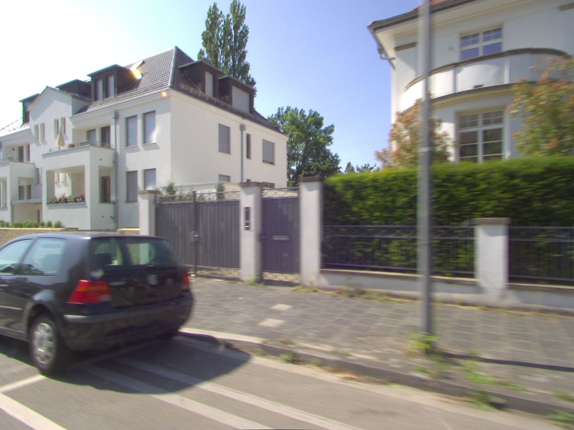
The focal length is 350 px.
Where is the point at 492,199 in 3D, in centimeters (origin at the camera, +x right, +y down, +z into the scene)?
(339, -24, 595)

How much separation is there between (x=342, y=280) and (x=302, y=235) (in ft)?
3.97

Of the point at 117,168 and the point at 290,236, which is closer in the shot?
the point at 290,236

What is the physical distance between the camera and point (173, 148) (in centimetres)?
1795

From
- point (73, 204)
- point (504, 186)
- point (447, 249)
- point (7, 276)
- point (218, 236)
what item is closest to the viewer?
point (7, 276)

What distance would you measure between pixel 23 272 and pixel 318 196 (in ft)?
16.7

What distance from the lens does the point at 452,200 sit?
20.6 ft

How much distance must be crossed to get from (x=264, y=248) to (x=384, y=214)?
2.80 metres

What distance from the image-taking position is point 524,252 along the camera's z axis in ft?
18.9

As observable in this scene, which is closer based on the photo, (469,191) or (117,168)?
(469,191)

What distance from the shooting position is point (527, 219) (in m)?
5.75

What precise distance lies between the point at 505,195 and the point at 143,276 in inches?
221

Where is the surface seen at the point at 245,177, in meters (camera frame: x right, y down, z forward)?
(-2.77, -2.42, 23.40)

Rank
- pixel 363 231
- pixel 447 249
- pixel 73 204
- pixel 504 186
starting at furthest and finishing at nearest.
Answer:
pixel 73 204 > pixel 363 231 > pixel 447 249 > pixel 504 186

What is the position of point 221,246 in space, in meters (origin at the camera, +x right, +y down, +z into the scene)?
(-1.65, 0.76, 8.71)

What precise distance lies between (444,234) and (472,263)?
2.04 feet

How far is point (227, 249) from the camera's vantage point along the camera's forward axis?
8.62 m

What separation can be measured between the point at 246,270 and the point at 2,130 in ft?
110

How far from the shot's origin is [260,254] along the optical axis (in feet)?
26.9

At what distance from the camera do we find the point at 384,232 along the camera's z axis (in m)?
6.87

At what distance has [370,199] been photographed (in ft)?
22.9

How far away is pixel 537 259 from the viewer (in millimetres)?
5718

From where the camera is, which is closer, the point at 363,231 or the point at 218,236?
the point at 363,231
